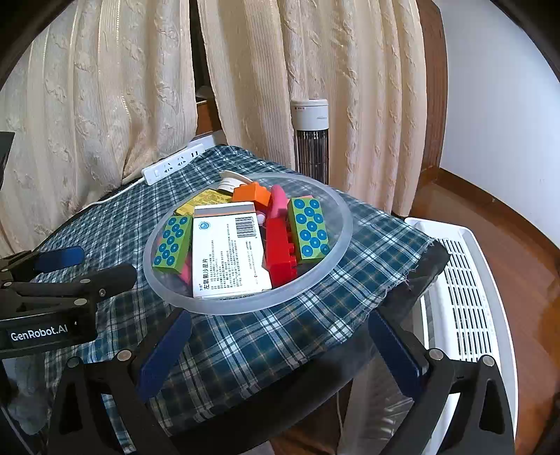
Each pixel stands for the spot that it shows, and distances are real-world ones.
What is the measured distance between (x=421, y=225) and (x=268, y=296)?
44.3cm

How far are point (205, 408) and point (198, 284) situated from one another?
9.6 centimetres

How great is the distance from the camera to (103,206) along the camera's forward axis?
1.420 ft

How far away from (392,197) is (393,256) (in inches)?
46.01

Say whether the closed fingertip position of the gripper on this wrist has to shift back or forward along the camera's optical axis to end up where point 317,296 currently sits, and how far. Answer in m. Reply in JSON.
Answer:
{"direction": "forward", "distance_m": 0.047}

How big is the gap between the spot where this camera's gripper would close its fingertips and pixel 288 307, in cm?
4.5

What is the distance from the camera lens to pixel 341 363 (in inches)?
5.18

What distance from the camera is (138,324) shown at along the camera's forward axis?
16.8 cm

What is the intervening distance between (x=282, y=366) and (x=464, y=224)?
1.94m

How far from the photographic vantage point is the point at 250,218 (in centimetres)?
20.8

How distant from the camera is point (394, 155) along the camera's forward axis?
98.6 centimetres

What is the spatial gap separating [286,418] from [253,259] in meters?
0.13

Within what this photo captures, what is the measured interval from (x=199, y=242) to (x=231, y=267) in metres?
0.04

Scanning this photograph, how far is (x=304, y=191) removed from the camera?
286 mm

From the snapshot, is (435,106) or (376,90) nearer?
(376,90)

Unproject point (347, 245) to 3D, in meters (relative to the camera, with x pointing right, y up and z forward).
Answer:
(0.055, 0.001, 0.174)

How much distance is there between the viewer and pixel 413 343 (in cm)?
7.0

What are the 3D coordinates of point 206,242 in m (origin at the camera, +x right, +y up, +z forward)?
(-0.066, 0.003, 0.183)

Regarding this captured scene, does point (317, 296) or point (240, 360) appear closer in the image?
point (240, 360)

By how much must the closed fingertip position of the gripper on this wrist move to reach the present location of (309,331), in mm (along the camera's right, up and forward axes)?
(20, -27, 23)

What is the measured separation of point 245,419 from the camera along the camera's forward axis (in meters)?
0.11

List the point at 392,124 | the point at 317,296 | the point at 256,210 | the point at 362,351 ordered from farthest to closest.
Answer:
the point at 392,124 > the point at 256,210 > the point at 317,296 > the point at 362,351

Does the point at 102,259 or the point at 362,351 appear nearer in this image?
the point at 362,351

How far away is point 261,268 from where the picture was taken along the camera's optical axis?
176 millimetres

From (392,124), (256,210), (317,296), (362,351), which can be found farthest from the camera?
(392,124)

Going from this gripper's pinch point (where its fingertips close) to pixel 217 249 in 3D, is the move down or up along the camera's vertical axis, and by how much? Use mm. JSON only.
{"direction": "up", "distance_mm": 34}

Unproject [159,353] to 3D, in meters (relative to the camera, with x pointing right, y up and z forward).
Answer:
(-0.048, -0.042, 0.068)
